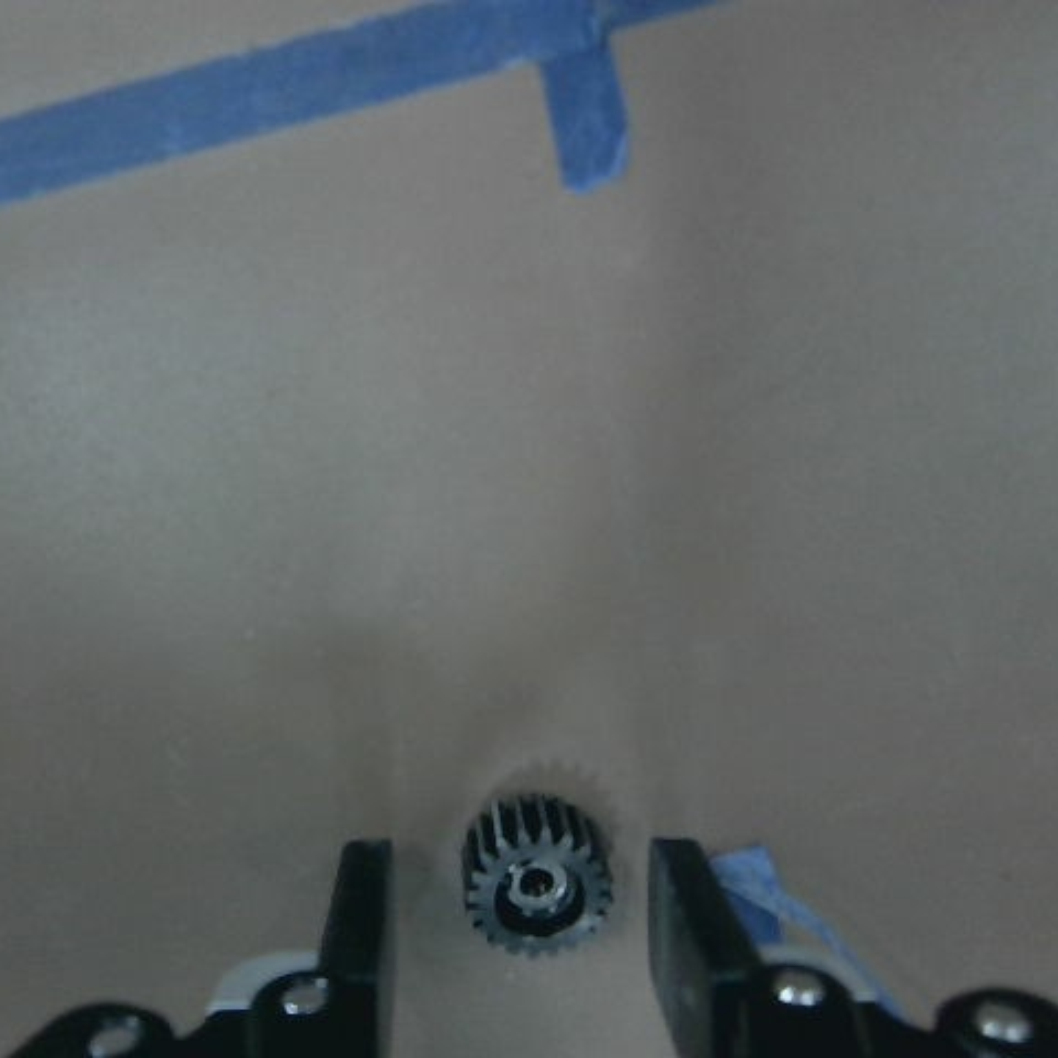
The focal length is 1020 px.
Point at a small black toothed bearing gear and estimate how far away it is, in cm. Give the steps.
Position in the image: (534, 849)
Edge pixels: (526, 797), (545, 950)
Span in the image = sqrt((545 - 526)^2 + (950 - 797)^2) = 154 px
Real span ≈ 2.3 cm
Depth = focal length * real span / span in the image = 1020 * 2.3 / 154 = 15.2 cm
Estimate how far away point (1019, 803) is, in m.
0.161
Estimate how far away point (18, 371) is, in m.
0.139
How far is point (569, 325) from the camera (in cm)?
14.0
